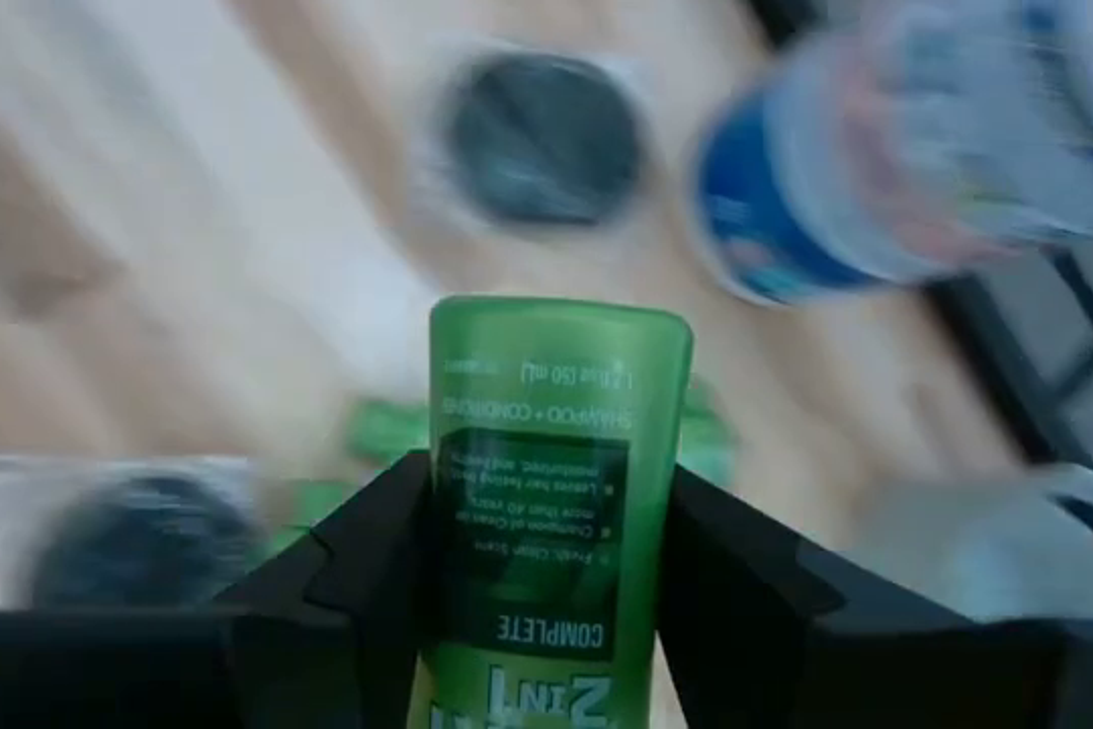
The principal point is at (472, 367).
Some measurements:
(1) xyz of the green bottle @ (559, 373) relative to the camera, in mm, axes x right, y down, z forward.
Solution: (11, 1, 81)
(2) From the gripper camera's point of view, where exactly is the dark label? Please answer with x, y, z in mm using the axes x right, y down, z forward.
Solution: (7, 15, 82)
